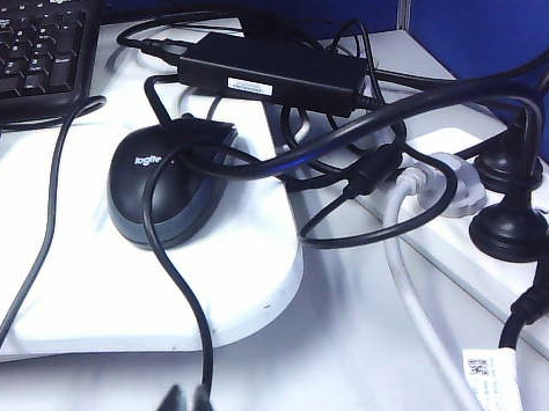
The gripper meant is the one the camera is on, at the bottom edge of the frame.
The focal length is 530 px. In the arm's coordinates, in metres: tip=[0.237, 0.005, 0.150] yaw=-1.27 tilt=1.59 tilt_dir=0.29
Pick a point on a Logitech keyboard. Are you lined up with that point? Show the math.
Logitech keyboard: pixel (29, 43)
Where the gripper would land if lowered vertically: below the image
Offset right in the image: about -0.165 m
Offset up in the image: about 0.356 m
Image right, in the arm's axes = (cos(yaw), sin(yaw)) = (cos(-1.27), sin(-1.27)) = (0.296, -0.955)
Image up, in the arm's axes = (-sin(yaw), cos(yaw)) = (0.955, 0.296)
Move = offset right * image right + offset up * image up = -0.165 * (0.296, -0.955) + 0.356 * (0.955, 0.296) = (0.291, 0.263) m
Target = tip + move = (0.237, 0.005) + (0.291, 0.263) = (0.528, 0.268) m
Length of the move = sqrt(0.291^2 + 0.263^2) = 0.392 m
Lined up (within 0.02 m)? 0.392 >= 0.02, so no
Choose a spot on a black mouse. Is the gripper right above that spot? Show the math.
Black mouse: pixel (187, 193)
Where the gripper would land if lowered vertically: below the image
Offset right in the image: about -0.022 m
Offset up in the image: about 0.147 m
Image right, in the arm's axes = (cos(yaw), sin(yaw)) = (cos(-1.27), sin(-1.27)) = (0.296, -0.955)
Image up, in the arm's axes = (-sin(yaw), cos(yaw)) = (0.955, 0.296)
Move = offset right * image right + offset up * image up = -0.022 * (0.296, -0.955) + 0.147 * (0.955, 0.296) = (0.134, 0.065) m
Target = tip + move = (0.237, 0.005) + (0.134, 0.065) = (0.371, 0.070) m
Length of the move = sqrt(0.134^2 + 0.065^2) = 0.149 m
Lined up (within 0.02 m)? 0.149 >= 0.02, so no
